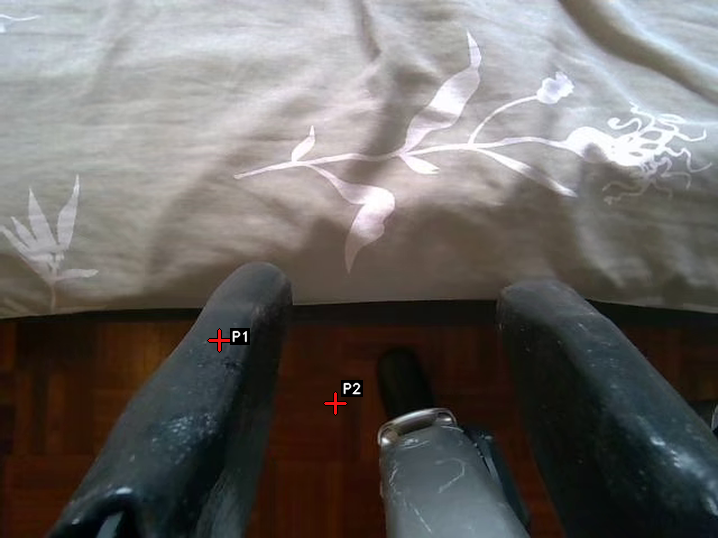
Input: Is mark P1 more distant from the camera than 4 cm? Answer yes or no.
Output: Yes.
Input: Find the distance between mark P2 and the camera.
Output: 71.8 cm.
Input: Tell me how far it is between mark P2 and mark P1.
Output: 68.2 cm.
